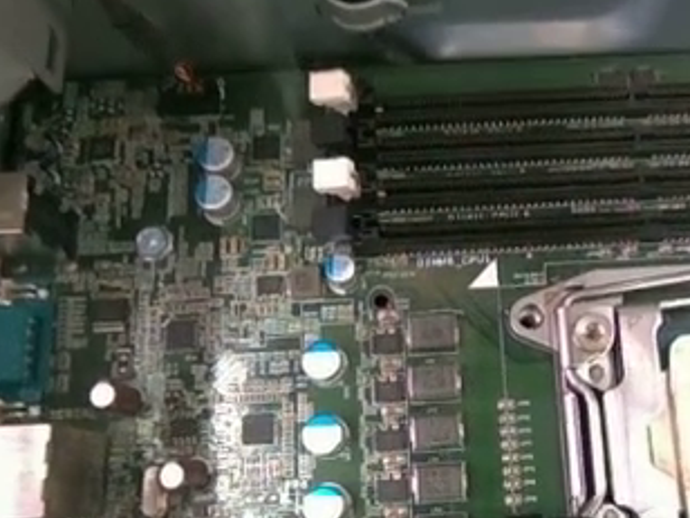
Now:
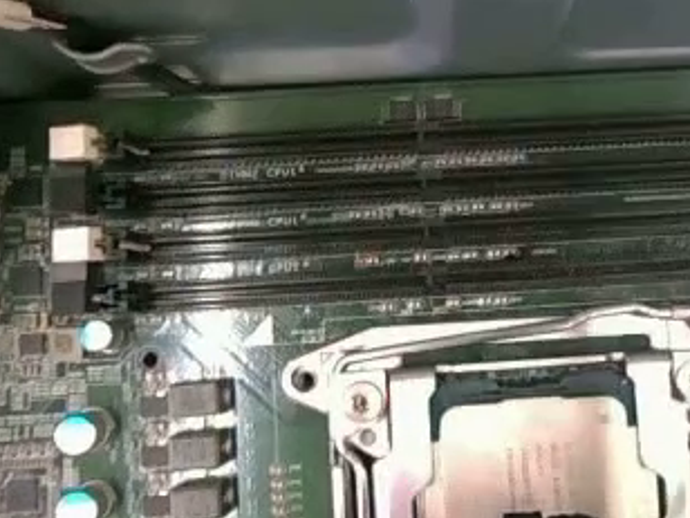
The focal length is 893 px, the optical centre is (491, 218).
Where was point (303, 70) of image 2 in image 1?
[519, 42]
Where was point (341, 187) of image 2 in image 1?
[559, 141]
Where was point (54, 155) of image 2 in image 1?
[314, 97]
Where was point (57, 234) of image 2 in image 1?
[318, 164]
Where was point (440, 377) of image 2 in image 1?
[665, 312]
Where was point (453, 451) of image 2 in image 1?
[682, 382]
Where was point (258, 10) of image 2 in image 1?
out of view
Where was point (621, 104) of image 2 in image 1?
out of view
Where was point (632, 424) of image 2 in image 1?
out of view
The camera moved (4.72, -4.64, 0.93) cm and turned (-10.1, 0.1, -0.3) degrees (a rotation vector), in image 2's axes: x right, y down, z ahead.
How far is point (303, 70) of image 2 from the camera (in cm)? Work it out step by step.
In image 1: (519, 42)
Lens distortion: small
Corrected for the turn = (519, 42) rotated by (10.1, -0.1, 0.3) degrees = (520, -129)
Parallax in x = 520 - 303 = 217 px
Pixels from centre = 520 - 491 = 29 px
Depth = (focal length · move right - pixels from centre · move ahead) / parallax = (893 · 4.72 - 29 · 0.93) / 217 = (4214.96 - 26.97) / 217 = 4187.99 / 217 = 19.3 cm
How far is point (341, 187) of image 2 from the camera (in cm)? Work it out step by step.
In image 1: (559, 141)
Lens distortion: small
Corrected for the turn = (559, 141) rotated by (10.1, -0.1, 0.3) degrees = (560, -21)
Parallax in x = 560 - 341 = 219 px
Pixels from centre = 560 - 491 = 69 px
Depth = (focal length · move right - pixels from centre · move ahead) / parallax = (893 · 4.72 - 69 · 0.93) / 219 = (4214.96 - 64.17) / 219 = 4150.79 / 219 = 19.0 cm
